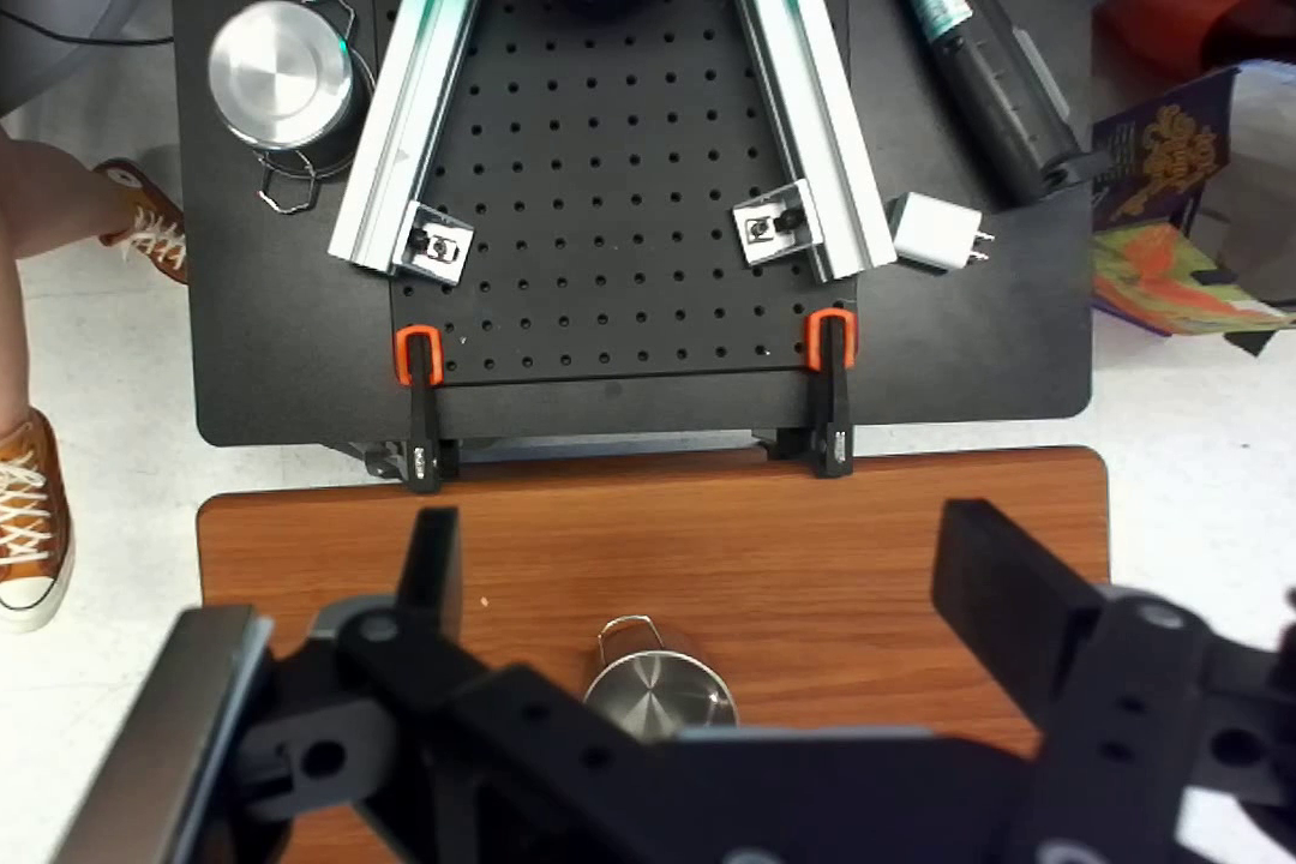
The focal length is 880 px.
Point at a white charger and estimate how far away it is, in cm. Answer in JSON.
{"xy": [940, 229], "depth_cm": 56.3}
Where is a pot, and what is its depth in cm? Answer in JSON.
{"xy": [659, 690], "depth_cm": 57.0}
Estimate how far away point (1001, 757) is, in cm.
9.3
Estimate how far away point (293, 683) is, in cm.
11.2
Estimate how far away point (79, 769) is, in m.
1.475
